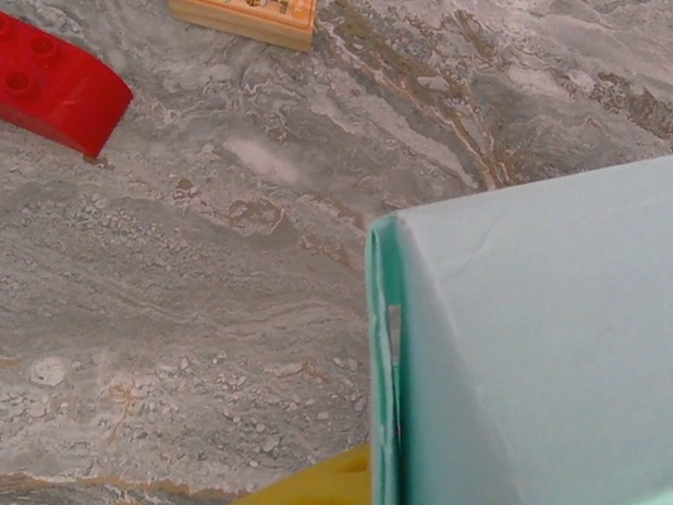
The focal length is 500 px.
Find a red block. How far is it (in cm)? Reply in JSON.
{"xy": [57, 91], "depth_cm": 17.8}
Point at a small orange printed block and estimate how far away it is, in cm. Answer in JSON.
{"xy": [275, 14], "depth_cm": 21.5}
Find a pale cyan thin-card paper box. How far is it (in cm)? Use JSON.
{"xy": [600, 320], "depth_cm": 7.5}
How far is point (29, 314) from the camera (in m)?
0.176
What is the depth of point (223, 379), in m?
0.192
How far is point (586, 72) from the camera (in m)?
0.285
